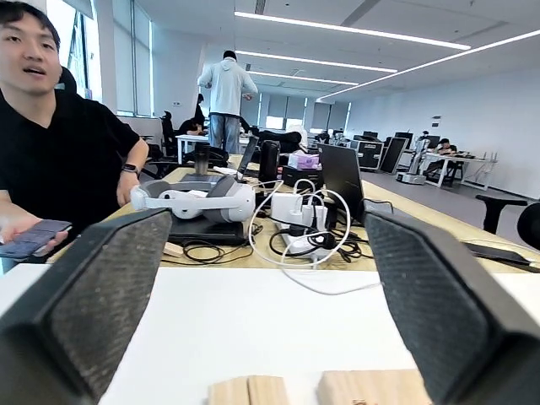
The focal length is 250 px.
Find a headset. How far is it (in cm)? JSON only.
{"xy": [228, 202], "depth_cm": 58.0}
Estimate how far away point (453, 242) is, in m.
0.063
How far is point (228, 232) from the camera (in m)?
0.588
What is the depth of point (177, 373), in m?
0.266
